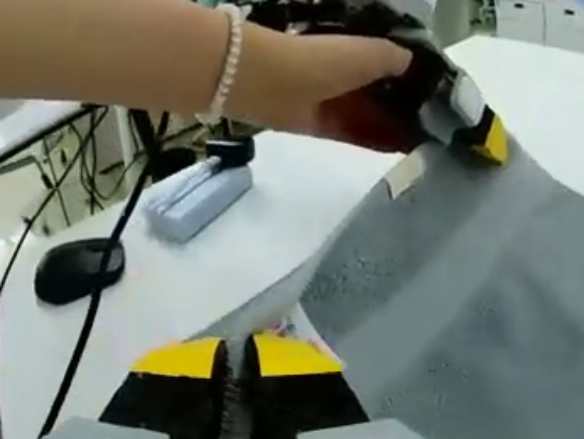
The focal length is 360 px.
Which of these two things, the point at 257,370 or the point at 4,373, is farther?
the point at 4,373

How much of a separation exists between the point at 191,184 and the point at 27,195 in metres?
3.006

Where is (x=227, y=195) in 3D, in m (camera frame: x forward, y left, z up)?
(0.356, 0.065, 0.025)

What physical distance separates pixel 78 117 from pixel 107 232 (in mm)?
208

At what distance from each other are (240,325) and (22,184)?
3609mm

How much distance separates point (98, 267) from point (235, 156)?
7.02 inches

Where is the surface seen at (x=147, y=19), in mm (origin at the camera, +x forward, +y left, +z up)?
(124, 58, 84)

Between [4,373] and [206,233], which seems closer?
[4,373]

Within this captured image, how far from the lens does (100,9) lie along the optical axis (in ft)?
0.364

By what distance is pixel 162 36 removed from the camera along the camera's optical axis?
0.425 ft

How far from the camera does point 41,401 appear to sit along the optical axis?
18.8cm

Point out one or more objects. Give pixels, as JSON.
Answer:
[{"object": "towel", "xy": [544, 308]}, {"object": "bead bracelet", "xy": [232, 54]}]

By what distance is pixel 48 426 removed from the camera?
17.1cm

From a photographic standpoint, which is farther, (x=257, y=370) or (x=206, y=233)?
(x=206, y=233)

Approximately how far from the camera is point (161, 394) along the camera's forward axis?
74 millimetres

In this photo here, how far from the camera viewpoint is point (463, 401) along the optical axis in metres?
0.164

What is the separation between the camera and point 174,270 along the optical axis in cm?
29.5

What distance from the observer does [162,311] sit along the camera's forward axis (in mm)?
258
